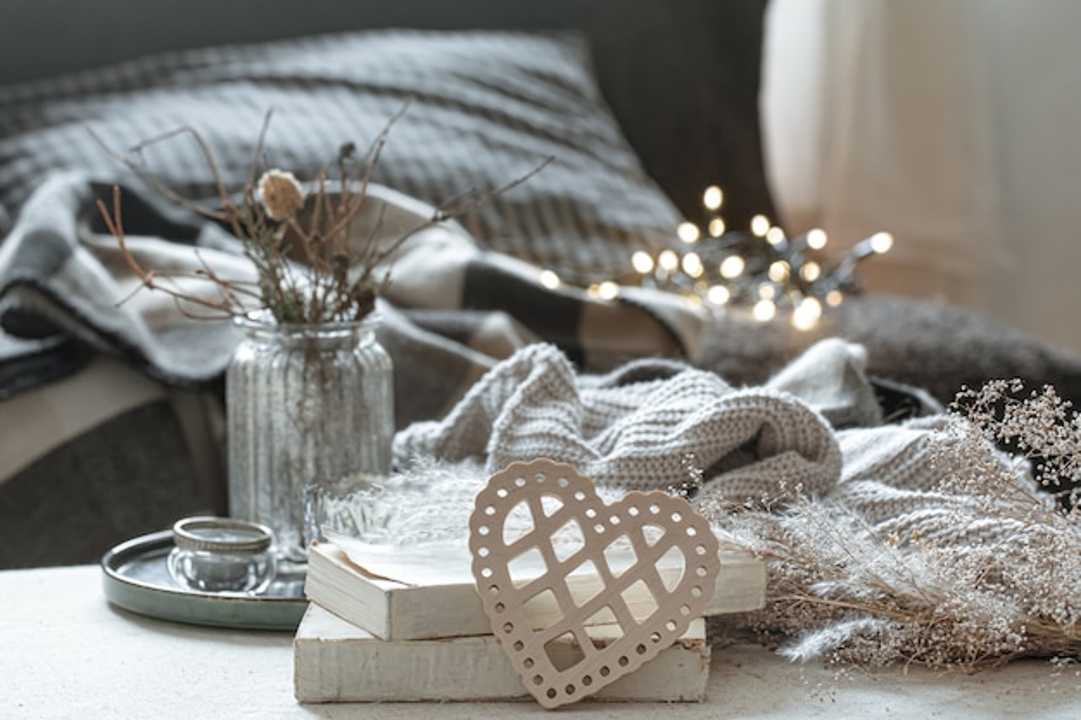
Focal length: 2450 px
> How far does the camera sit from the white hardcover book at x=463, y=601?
1.19 m
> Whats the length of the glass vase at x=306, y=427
0.15 m
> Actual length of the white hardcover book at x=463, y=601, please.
0.22 m
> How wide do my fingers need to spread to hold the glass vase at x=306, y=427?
0.10 m
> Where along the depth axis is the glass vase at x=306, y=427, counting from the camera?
1.45 m
